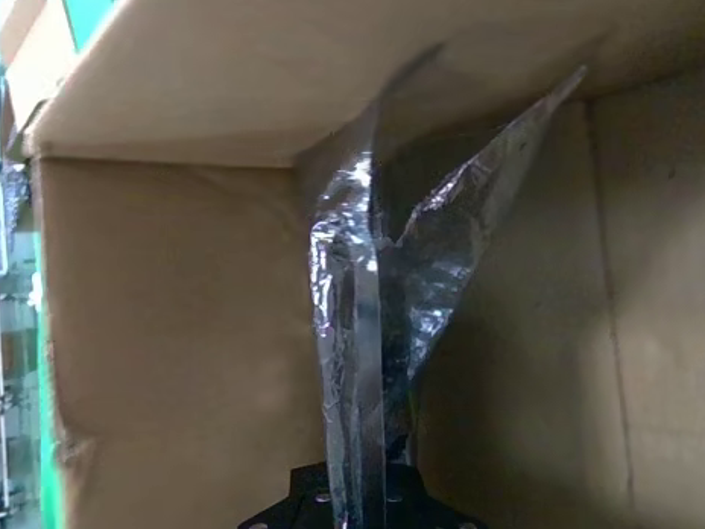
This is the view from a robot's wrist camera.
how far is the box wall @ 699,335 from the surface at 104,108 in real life 8 inches
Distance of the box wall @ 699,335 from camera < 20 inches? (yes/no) yes
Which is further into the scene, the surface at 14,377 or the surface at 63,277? the surface at 14,377
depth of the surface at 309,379 11 inches
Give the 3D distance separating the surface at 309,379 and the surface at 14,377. 245 inches
